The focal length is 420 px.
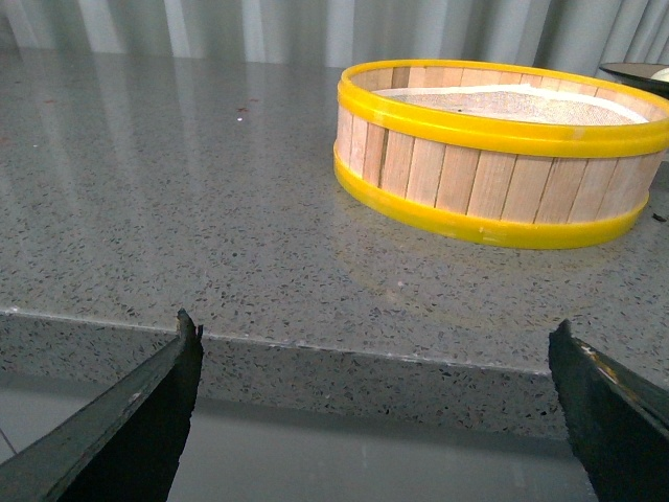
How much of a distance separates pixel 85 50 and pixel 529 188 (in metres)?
0.89

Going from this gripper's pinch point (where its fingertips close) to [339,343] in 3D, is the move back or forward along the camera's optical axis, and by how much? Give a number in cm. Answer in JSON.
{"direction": "forward", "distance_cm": 6.2}

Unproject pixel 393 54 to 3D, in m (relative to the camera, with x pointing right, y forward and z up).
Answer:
(0.104, 0.721, 0.351)

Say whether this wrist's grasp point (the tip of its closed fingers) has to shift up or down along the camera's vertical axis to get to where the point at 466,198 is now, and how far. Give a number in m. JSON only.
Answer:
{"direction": "up", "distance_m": 0.053}

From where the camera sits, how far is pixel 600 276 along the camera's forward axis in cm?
21.1

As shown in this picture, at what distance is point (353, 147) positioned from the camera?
26.4cm

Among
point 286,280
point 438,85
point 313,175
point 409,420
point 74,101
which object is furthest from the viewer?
point 74,101

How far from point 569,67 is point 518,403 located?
0.74 m

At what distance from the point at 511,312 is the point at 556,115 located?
0.804 feet

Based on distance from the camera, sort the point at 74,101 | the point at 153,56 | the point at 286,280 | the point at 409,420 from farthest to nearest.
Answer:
the point at 153,56 → the point at 74,101 → the point at 286,280 → the point at 409,420

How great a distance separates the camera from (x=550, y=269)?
215mm

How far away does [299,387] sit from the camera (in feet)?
0.57

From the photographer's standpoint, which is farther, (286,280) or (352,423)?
(286,280)

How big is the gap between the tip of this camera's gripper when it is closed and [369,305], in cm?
8.3

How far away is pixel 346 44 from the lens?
71.5cm

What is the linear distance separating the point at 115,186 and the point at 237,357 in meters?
0.18

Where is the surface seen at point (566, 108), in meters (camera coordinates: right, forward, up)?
(0.194, 0.346, 0.125)

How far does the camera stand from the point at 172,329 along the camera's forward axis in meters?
0.17

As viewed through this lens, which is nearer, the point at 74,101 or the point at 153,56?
the point at 74,101

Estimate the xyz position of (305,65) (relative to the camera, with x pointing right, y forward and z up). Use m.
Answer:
(-0.051, 0.758, 0.350)

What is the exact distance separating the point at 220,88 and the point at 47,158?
0.975 ft

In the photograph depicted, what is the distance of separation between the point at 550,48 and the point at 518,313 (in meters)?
0.71

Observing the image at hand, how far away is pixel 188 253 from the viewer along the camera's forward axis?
0.21 meters

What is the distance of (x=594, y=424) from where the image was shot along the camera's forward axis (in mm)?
85

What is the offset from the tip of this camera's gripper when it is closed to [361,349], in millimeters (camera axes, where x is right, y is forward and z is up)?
(2, 60, -14)

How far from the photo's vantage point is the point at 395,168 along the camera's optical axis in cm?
23.9
